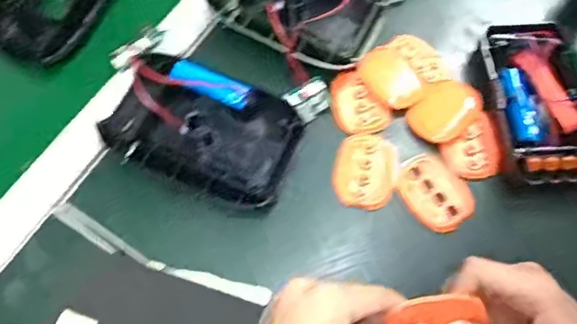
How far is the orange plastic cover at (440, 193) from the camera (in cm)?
42.4
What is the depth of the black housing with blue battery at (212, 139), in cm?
43.1
